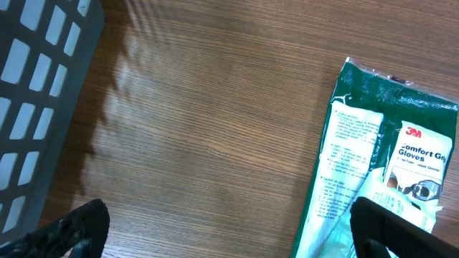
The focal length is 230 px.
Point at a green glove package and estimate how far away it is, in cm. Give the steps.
Location: (389, 132)
Opposite edges: (317, 157), (441, 188)
Apparent size = √((441 - 317)² + (188 - 157)²) = 128 px
Real size ≈ 12.9 cm
Distance = focal length × real size / apparent size = 230 × 12.9 / 128 = 23.2 cm
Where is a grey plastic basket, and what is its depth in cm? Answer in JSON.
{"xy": [50, 28], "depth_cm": 16.5}
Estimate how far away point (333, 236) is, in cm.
21.9
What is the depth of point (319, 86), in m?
0.25
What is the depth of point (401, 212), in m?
0.21
